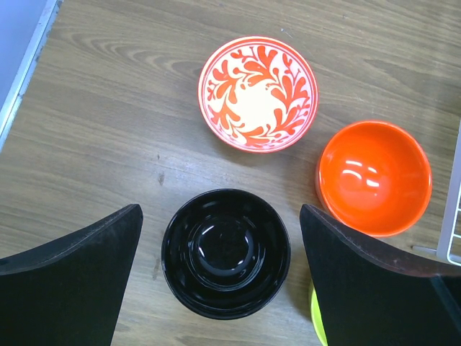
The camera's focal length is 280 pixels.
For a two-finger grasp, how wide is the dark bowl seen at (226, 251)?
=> 4.4 inches
